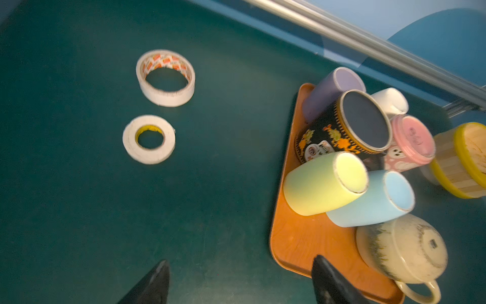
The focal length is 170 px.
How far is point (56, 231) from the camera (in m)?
0.203
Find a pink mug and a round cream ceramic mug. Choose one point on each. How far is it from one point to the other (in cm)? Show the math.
Pink mug: pixel (410, 153), depth ≈ 28.2 cm
Round cream ceramic mug: pixel (400, 245), depth ≈ 24.4 cm
Offset across the image ≈ 13.6 cm
Depth offset = 28.2 - 24.4 = 3.8 cm
Distance = √(offset across the image² + depth offset²) = √(13.6² + 3.8²) = 14.1 cm
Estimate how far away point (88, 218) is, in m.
0.216
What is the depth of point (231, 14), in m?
0.418
